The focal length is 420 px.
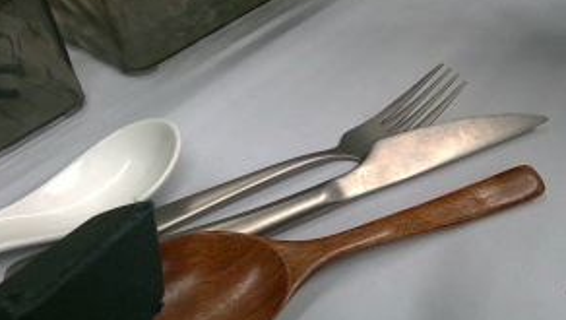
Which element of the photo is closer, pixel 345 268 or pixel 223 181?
pixel 345 268

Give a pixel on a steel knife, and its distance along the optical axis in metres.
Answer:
[421,150], 0.181 metres

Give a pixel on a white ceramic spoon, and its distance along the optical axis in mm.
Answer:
(94, 183), 162 mm

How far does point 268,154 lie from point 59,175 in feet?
0.262

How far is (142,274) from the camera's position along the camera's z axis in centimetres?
7.8

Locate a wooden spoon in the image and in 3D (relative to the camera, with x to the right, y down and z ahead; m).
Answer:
(305,255), at (0.008, 0.032, 0.138)

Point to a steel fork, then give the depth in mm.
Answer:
[382,125], 200 mm

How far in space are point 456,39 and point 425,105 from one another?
0.263ft

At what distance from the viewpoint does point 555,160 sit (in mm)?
189

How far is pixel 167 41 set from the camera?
0.747 feet

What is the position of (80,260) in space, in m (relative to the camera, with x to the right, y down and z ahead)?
(-0.030, 0.015, 0.065)

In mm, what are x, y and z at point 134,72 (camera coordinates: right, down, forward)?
(-74, -43, 223)

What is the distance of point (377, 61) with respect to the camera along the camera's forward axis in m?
0.244

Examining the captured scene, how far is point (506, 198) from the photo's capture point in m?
0.163

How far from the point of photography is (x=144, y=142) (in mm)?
168

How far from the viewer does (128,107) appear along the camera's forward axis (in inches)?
8.16

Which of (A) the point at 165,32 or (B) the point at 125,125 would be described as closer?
(B) the point at 125,125

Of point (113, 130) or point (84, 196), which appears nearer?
point (84, 196)

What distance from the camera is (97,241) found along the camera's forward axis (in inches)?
2.77

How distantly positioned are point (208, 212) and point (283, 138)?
5.3 centimetres

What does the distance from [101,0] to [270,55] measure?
0.282ft
